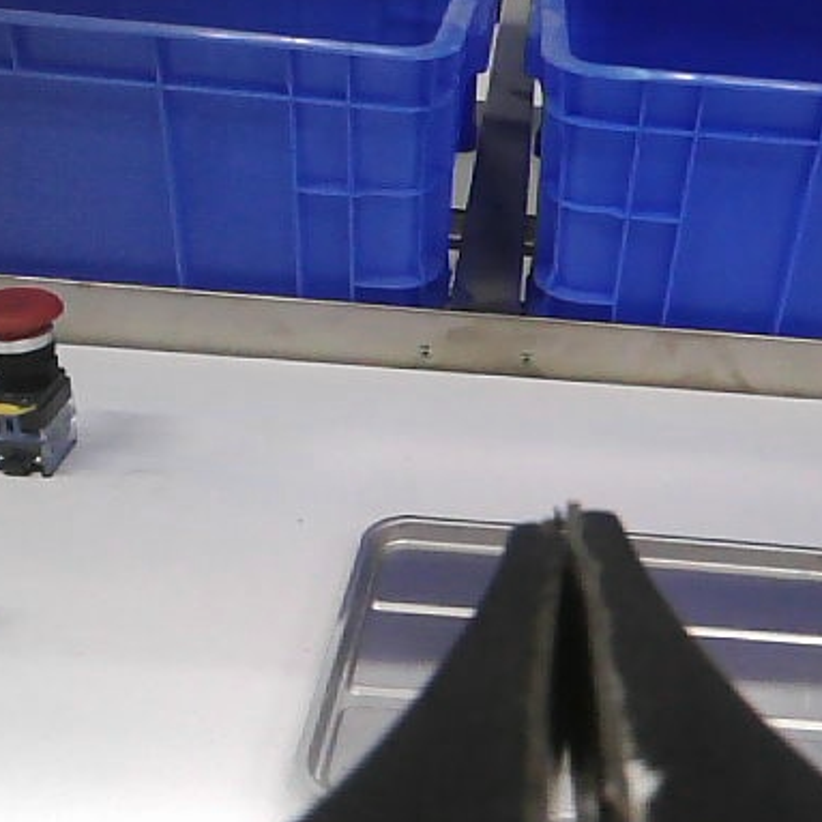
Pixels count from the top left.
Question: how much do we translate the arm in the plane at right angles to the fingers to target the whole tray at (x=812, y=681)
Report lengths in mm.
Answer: right 92 mm; down 192 mm

